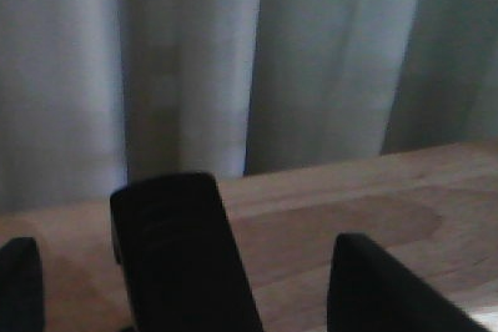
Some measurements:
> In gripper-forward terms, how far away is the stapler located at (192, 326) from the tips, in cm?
I'd say 4.3 cm.
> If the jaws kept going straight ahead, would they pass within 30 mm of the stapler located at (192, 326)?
no
